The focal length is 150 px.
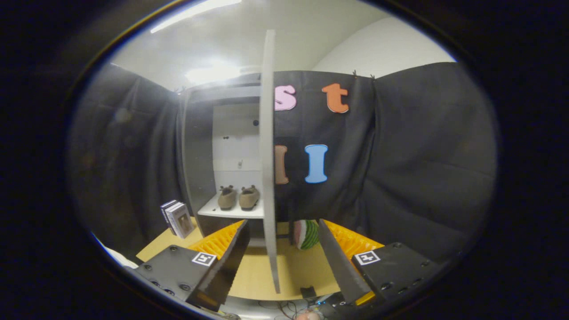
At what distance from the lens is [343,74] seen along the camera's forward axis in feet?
2.686

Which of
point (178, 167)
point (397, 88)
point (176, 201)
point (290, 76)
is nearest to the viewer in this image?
point (397, 88)

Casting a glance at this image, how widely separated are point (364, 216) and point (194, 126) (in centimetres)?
133.2

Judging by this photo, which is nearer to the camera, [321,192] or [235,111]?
[235,111]

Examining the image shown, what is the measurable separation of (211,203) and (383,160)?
1072 mm

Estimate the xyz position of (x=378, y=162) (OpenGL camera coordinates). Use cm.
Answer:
(61.9, 3.0, -85.9)

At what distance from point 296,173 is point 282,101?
1.936 ft

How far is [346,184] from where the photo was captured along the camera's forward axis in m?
0.994

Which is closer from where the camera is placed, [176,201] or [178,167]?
[176,201]

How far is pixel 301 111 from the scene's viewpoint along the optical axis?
92.3 cm

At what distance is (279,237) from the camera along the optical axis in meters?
0.852

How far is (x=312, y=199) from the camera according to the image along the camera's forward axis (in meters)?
1.057

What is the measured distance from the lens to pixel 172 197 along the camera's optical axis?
0.951m

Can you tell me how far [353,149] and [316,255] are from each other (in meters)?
0.812

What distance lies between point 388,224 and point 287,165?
0.854 metres

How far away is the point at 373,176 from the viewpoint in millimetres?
909

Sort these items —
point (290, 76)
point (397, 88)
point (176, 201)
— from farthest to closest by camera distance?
point (290, 76), point (176, 201), point (397, 88)

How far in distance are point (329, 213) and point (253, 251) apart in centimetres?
66.2

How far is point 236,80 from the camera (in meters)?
0.458

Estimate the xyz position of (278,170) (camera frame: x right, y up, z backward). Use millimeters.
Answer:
(-71, -40, -1005)

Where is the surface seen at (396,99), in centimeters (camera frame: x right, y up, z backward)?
(68.6, 48.1, -63.8)

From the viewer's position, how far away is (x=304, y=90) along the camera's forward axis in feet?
2.907
